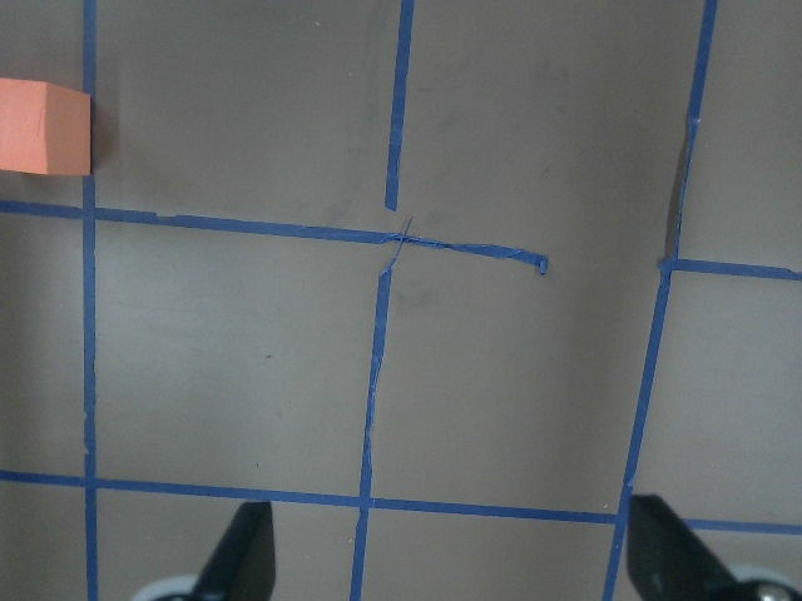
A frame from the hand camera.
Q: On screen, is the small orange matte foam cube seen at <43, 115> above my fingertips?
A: Yes.
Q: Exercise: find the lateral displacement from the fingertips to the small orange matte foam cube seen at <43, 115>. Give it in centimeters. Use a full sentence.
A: The left/right gap between the gripper fingers and the small orange matte foam cube seen at <43, 115> measures 26.3 centimeters to the left.
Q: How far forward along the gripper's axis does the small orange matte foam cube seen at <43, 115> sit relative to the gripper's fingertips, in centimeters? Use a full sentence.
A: In the gripper's forward direction, the gap from the tips to the small orange matte foam cube seen at <43, 115> measures 25.5 centimeters.
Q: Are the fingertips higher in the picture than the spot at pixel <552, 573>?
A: Yes.
